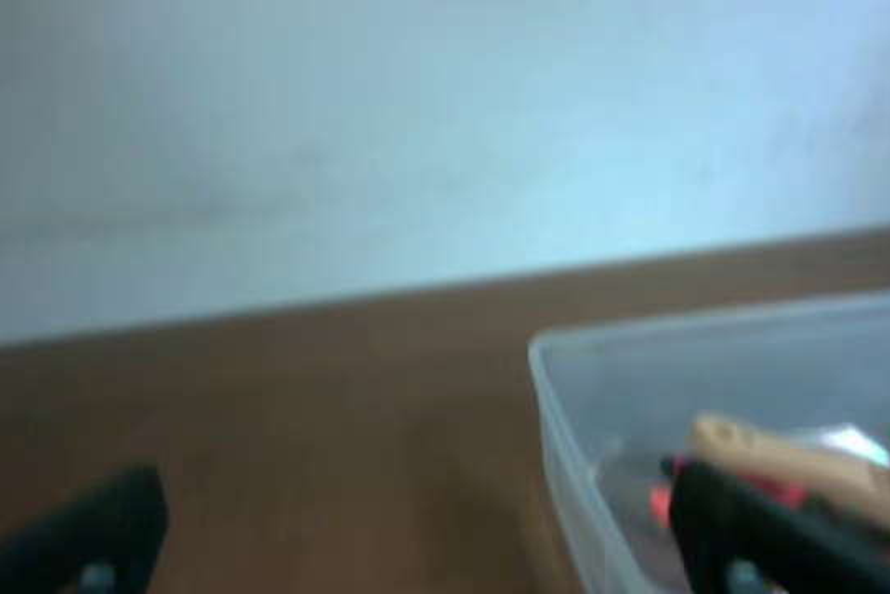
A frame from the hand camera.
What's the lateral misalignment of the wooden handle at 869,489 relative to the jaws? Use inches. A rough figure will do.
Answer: 9 inches right
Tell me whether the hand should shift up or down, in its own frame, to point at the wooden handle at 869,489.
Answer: down
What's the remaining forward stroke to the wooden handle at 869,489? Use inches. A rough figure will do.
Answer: 6 inches
